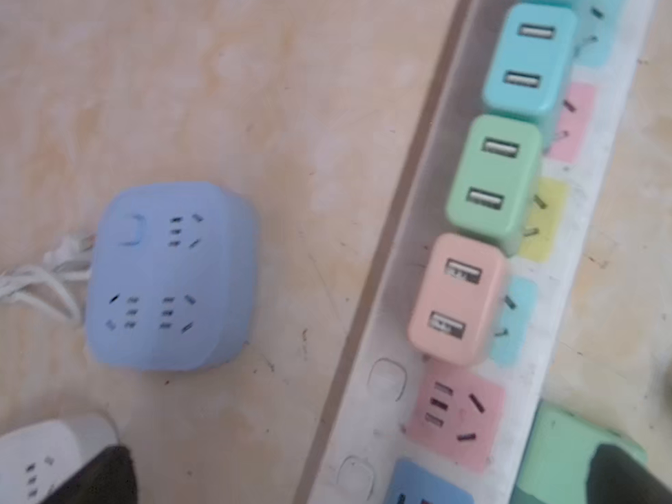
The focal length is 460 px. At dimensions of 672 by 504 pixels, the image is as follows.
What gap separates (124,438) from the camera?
0.988 ft

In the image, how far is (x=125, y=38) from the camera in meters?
0.348

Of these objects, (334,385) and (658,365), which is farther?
(334,385)

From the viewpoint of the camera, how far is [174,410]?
0.290 meters

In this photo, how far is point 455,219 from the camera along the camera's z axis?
163 mm

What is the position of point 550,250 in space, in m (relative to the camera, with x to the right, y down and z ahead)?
(0.090, -0.001, 0.191)

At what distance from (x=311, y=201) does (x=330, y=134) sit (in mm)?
39

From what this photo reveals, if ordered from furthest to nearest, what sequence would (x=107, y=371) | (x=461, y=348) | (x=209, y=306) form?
(x=107, y=371) > (x=209, y=306) > (x=461, y=348)

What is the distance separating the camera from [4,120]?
0.389 meters

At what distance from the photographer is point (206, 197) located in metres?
0.262

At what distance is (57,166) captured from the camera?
35.7 cm

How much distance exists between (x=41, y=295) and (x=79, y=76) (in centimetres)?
15.6

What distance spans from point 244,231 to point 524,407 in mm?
165

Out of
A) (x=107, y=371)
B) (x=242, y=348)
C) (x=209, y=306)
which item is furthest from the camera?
(x=107, y=371)

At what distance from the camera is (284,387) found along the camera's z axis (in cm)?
26.4

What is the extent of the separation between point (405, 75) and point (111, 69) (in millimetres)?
231

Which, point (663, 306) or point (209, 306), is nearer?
point (663, 306)

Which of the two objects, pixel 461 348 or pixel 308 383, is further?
pixel 308 383

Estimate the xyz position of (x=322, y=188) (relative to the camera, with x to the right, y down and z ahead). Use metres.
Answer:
(-0.007, -0.035, 0.269)

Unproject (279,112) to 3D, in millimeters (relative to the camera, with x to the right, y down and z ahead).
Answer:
(-34, -82, 287)

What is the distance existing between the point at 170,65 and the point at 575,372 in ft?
1.010

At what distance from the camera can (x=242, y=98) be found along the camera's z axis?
0.299 metres

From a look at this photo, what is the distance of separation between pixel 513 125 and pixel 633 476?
0.111 meters
